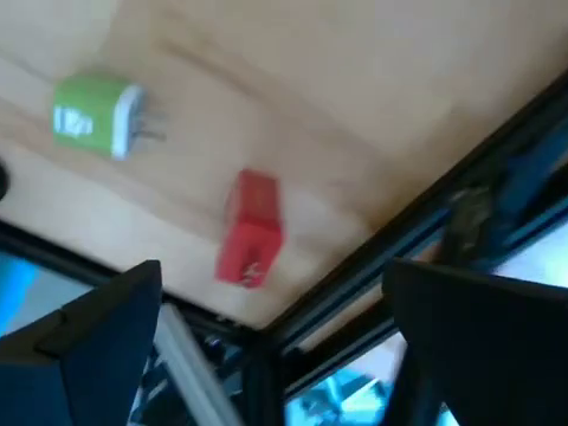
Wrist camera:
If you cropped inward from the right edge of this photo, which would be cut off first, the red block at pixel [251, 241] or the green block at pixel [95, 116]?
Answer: the red block
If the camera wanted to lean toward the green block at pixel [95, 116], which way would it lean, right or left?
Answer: left
